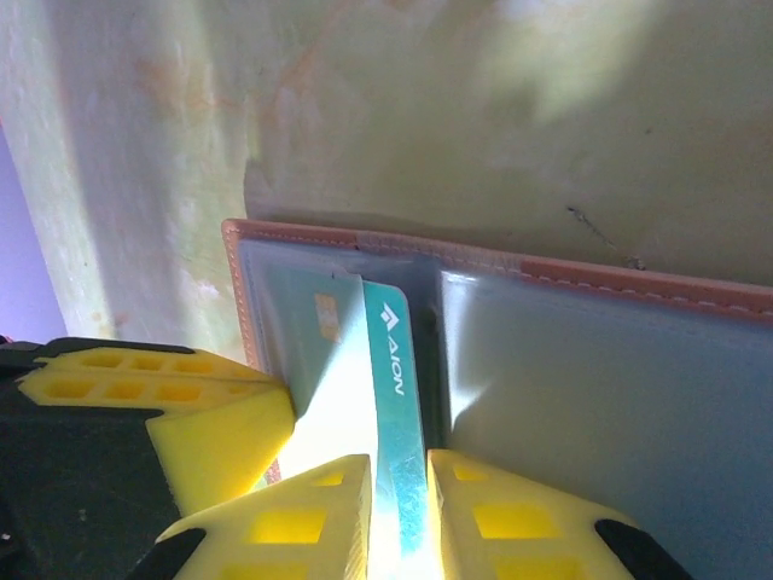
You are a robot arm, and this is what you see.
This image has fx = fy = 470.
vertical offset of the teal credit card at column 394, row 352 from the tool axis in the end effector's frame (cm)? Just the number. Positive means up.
2
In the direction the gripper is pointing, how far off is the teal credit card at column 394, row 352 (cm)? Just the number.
1
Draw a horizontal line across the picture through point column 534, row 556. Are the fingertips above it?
yes
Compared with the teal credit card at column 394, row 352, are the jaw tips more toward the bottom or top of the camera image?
bottom
